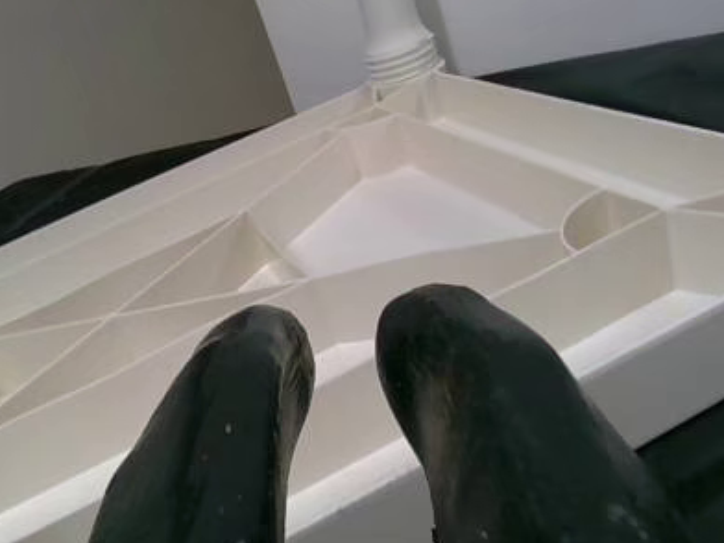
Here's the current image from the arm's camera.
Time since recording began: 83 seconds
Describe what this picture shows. Two dark, scuffed gripper fingers reach over the ribbed underside of an upturned white plastic piece of furniture, with dark material around it.
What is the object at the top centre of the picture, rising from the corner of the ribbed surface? It is a white, rounded post with ridged rings at its base, like a table or stool leg.
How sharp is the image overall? Slightly soft and grainy
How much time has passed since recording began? 83 seconds have passed since recording began.
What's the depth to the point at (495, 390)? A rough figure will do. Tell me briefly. 72 mm or so.
